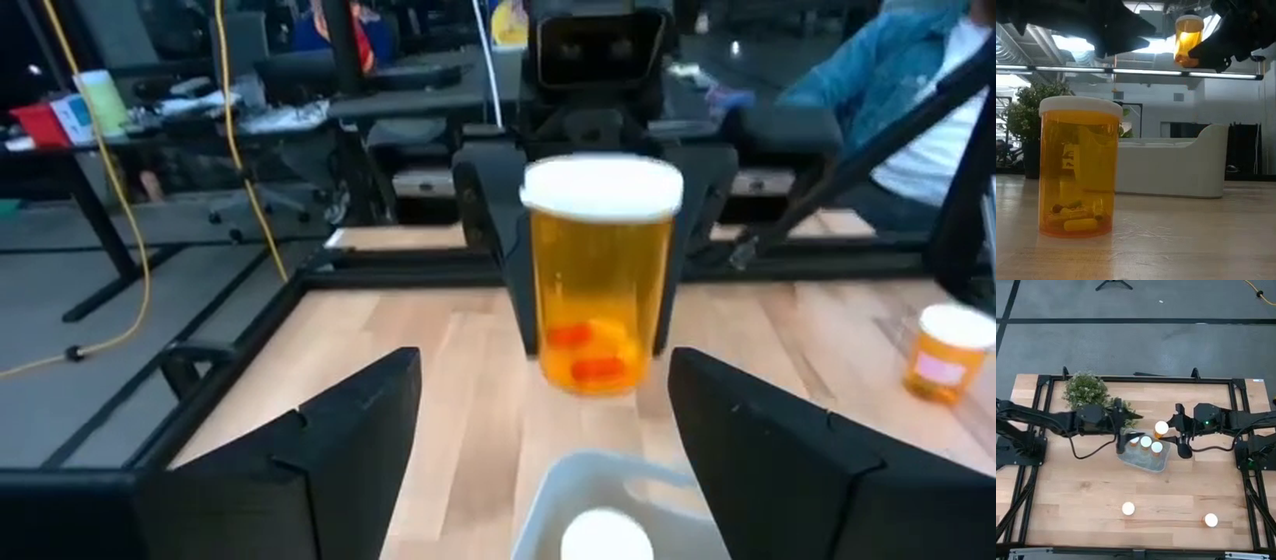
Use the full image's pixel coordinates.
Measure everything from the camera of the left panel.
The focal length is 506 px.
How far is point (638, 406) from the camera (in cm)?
39.6
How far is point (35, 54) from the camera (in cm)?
233.8
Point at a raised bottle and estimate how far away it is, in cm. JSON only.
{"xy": [599, 272], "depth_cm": 13.3}
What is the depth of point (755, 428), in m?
0.085
